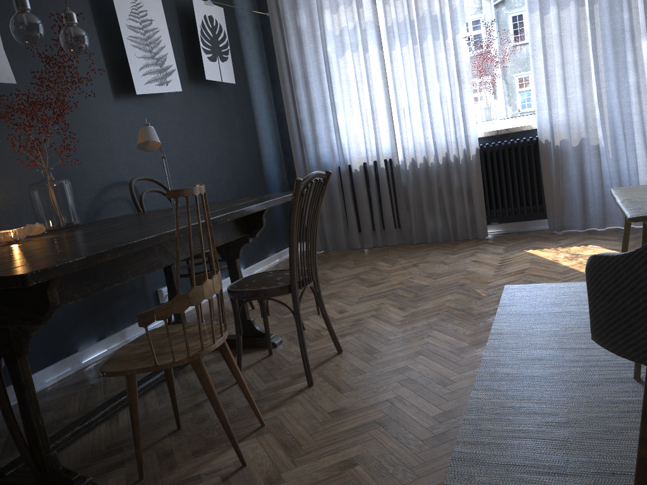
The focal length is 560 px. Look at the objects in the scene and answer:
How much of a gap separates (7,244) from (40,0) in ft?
4.63

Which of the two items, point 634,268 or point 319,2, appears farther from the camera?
point 319,2

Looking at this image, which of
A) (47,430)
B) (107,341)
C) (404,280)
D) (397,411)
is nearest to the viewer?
(397,411)

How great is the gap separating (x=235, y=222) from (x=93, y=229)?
605mm

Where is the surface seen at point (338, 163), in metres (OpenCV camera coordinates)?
(0.14, -0.77, 4.89)

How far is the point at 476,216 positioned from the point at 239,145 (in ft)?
6.53

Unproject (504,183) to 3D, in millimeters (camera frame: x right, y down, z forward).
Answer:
(1420, -534, 4394)

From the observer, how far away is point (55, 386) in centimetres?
267

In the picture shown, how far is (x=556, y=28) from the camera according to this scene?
4008 mm

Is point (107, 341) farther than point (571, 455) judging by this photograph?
Yes

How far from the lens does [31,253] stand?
1737 mm

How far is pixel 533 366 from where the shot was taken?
204cm

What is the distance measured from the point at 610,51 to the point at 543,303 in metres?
2.25

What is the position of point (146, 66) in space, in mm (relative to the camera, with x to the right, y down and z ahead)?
(-1089, -1140, 3454)

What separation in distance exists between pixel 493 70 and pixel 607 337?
12.6ft

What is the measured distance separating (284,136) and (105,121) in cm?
217

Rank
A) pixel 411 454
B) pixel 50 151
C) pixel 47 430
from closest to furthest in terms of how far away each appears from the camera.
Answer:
pixel 411 454, pixel 47 430, pixel 50 151

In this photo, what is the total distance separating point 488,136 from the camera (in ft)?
14.8

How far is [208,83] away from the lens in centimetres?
421

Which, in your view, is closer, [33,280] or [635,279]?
[635,279]

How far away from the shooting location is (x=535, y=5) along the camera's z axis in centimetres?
402

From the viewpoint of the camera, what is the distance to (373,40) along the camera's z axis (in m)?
4.54

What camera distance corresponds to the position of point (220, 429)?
1.96 m
